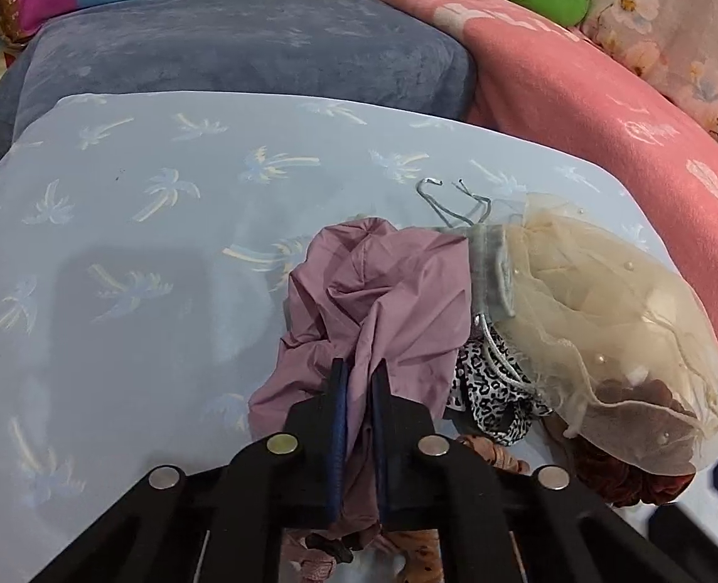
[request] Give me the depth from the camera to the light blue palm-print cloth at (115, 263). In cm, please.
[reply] Roughly 18.4 centimetres
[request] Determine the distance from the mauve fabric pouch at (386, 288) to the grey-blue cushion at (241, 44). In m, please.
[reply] Roughly 0.421 metres
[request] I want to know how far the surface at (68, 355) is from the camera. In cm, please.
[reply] Roughly 14.9 centimetres
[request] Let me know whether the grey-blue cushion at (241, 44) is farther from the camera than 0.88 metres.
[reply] No
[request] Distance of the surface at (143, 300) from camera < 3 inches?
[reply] No
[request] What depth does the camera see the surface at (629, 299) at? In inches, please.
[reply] Roughly 6.3 inches
